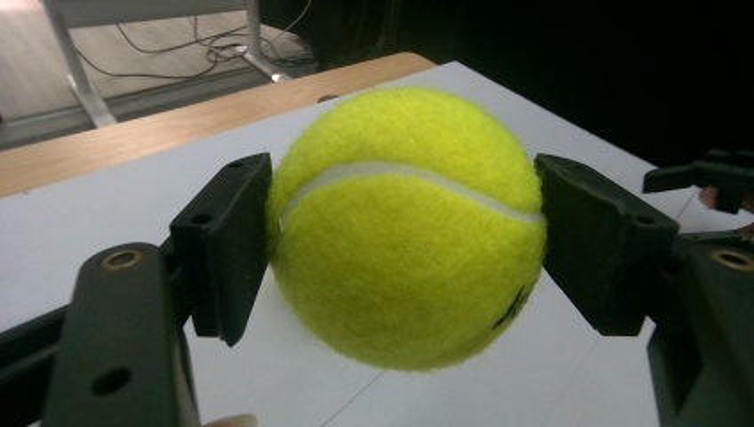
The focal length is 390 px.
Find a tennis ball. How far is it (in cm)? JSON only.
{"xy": [406, 221], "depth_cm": 7.8}
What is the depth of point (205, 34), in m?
2.198
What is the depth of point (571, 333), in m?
0.303
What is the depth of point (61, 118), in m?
1.484
